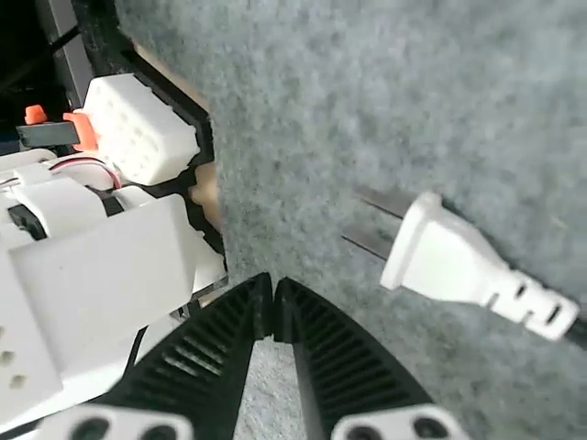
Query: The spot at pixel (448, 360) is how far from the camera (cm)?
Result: About 11.5 centimeters from the camera.
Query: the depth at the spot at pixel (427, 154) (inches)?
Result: It's 3.9 inches away.
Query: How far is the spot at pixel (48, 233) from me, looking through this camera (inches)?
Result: That's 5.3 inches.
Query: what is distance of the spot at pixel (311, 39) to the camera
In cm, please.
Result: Maybe 10.9 centimeters.
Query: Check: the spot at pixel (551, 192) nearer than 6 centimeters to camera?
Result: No.
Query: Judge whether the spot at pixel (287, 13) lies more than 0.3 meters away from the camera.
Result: No.
